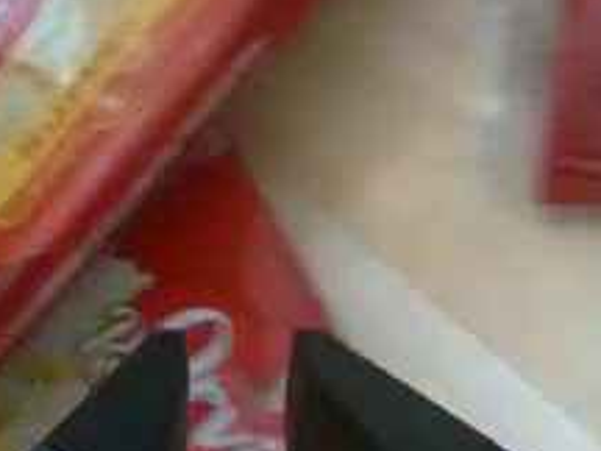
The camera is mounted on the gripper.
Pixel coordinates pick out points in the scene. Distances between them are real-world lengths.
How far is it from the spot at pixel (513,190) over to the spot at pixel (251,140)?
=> About 0.058m
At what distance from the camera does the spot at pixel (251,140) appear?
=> About 0.205m
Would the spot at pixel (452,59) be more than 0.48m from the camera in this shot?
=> Nope
